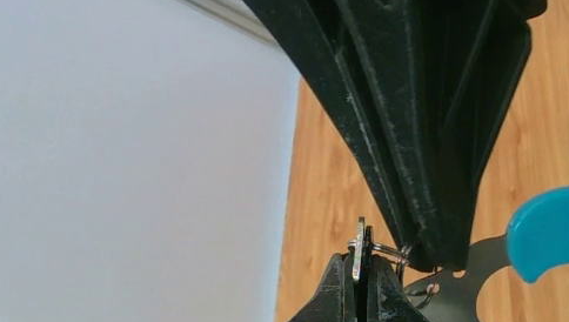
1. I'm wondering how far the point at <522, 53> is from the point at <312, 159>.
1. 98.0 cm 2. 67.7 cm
2. 67.7 cm
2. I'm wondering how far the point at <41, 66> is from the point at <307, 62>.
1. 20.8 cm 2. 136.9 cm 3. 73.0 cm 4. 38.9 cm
3. 73.0 cm
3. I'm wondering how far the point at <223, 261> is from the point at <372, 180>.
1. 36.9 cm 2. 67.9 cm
2. 67.9 cm
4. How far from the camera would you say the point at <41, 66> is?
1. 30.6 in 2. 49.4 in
1. 30.6 in
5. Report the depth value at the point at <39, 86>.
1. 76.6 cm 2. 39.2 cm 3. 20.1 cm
1. 76.6 cm
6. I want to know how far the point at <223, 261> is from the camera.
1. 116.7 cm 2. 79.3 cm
2. 79.3 cm
